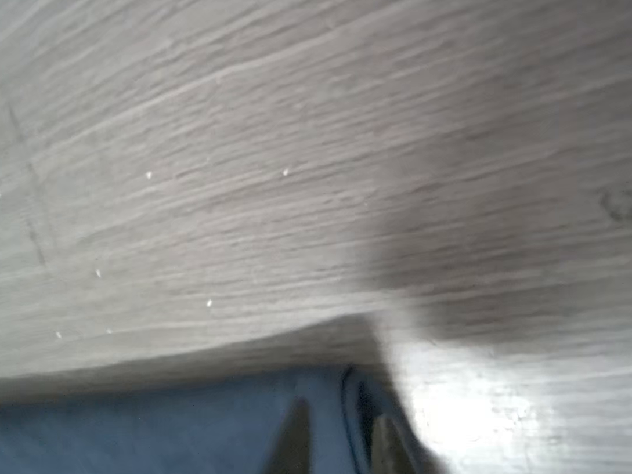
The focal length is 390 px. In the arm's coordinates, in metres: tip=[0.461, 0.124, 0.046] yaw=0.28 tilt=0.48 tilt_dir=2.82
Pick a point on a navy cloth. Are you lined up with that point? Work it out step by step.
Navy cloth: pixel (131, 473)
Going straight down, the gripper lands at: (389, 367)
Error right in the image ~ -0.104 m
Error up in the image ~ -0.062 m
Image right, in the arm's axes = (cos(yaw), sin(yaw)) = (cos(0.28), sin(0.28)) = (0.961, 0.276)
Image up, in the arm's axes = (-sin(yaw), cos(yaw)) = (-0.276, 0.961)
Move = error right * image right + error up * image up = -0.104 * (0.961, 0.276) + (-0.062) * (-0.276, 0.961) = (-0.083, -0.088) m
New position = tip + move = (0.461, 0.124) + (-0.083, -0.088) = (0.378, 0.036) m
Distance to move = sqrt((-0.083)**2 + (-0.088)**2) = 0.121 m
Lined up (within 0.02 m)? 0.121 >= 0.02, so no
